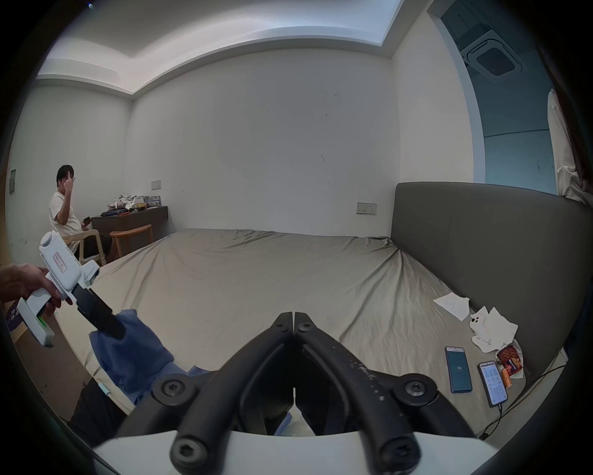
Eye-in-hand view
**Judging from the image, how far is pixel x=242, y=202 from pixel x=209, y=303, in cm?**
Approximately 109.4 centimetres

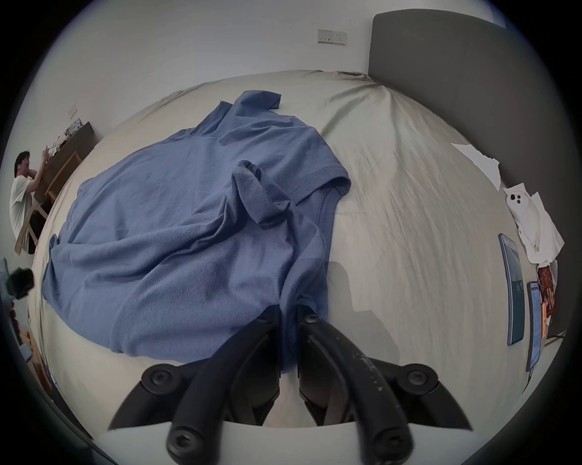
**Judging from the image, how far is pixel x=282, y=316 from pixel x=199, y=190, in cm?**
Approximately 15.3 centimetres

